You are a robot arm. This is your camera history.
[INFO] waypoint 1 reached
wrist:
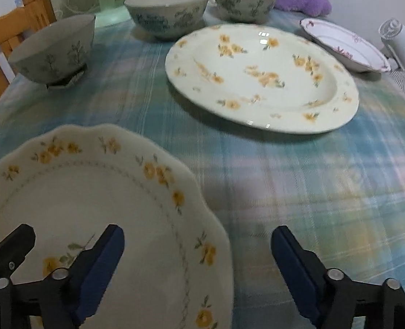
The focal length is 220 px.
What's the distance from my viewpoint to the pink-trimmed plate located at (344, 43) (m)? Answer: 0.324
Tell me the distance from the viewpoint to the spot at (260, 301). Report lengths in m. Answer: 0.118
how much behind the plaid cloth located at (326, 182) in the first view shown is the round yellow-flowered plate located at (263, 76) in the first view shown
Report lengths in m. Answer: 0.069
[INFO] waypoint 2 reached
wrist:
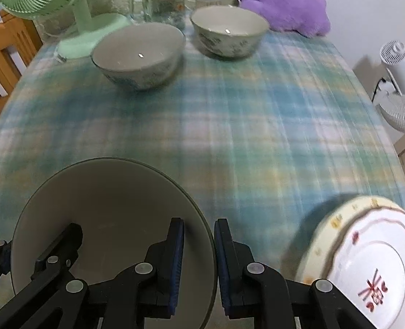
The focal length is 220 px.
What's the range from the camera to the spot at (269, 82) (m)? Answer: 0.326
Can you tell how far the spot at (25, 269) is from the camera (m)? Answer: 0.095
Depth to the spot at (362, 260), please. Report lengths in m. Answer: 0.175
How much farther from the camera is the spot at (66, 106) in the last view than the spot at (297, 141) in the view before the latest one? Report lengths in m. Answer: 0.103
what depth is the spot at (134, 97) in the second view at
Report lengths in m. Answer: 0.300
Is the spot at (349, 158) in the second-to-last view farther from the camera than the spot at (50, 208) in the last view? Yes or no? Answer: Yes.
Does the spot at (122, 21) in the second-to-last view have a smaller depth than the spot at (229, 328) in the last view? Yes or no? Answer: No.
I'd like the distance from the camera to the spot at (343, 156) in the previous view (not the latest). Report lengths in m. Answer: 0.180
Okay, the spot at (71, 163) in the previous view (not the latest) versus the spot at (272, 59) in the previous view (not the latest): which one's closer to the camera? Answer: spot at (71, 163) in the previous view (not the latest)
